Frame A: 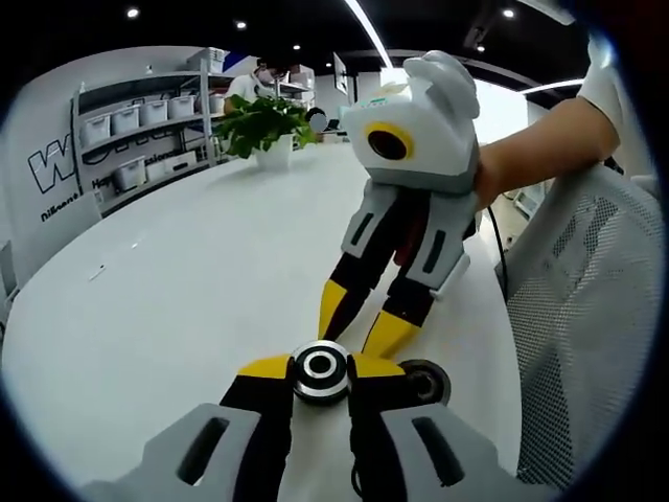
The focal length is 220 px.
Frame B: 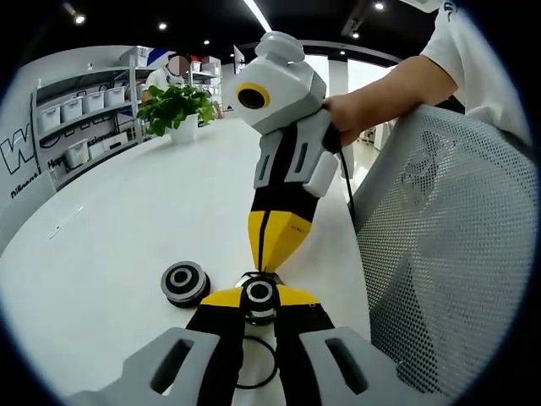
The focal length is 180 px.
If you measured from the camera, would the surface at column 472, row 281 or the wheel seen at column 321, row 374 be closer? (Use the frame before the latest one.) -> wheel seen at column 321, row 374
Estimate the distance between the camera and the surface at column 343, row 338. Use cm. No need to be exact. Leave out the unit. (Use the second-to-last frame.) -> 16
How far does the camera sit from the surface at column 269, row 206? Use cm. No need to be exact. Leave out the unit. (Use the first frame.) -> 41
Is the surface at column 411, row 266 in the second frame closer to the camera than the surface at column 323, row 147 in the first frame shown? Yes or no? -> yes
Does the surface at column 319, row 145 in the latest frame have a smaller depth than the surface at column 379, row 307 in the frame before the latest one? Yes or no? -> yes
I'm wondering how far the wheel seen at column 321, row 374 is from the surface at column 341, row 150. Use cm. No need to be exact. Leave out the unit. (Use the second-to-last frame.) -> 126
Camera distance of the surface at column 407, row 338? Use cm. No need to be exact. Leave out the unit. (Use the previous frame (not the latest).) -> 12
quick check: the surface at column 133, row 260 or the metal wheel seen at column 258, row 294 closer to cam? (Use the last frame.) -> metal wheel seen at column 258, row 294
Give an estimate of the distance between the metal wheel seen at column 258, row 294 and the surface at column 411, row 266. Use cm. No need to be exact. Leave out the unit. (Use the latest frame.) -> 15
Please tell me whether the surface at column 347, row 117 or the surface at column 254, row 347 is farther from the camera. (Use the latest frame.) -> surface at column 347, row 117
